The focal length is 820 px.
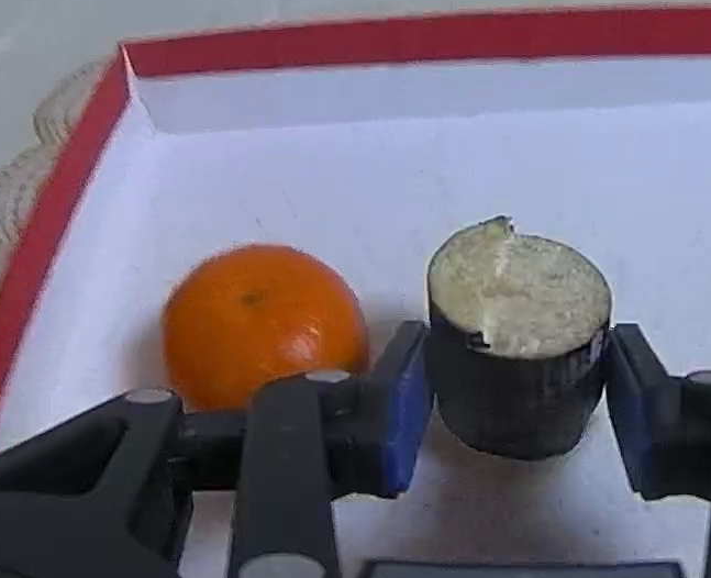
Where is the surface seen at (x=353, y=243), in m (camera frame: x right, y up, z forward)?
(-0.001, 0.012, 0.220)

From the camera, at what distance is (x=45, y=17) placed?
34.4 centimetres

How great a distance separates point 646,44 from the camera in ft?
0.770

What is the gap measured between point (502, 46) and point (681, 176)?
0.067 m

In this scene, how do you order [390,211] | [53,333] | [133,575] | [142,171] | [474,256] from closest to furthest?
[133,575]
[474,256]
[53,333]
[390,211]
[142,171]

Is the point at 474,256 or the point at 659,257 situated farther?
the point at 659,257

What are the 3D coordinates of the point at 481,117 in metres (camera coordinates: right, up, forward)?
(0.039, 0.054, 0.250)

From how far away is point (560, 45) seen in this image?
237mm

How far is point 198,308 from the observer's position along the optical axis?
16.5cm

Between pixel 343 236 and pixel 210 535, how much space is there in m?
0.094

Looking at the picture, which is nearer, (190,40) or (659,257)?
(659,257)

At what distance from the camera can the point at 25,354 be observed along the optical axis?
18.2cm

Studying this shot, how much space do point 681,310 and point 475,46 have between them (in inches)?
4.08

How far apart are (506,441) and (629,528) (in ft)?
0.102

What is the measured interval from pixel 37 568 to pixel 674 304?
16.6cm

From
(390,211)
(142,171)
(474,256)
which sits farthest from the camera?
(142,171)

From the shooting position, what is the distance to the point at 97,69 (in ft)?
1.004

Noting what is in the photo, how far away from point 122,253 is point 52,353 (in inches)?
1.69

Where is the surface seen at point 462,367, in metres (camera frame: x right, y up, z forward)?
(0.018, -0.014, 0.145)

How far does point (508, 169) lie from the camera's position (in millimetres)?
233

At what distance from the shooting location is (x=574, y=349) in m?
0.135

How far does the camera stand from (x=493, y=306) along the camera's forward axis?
0.142 metres
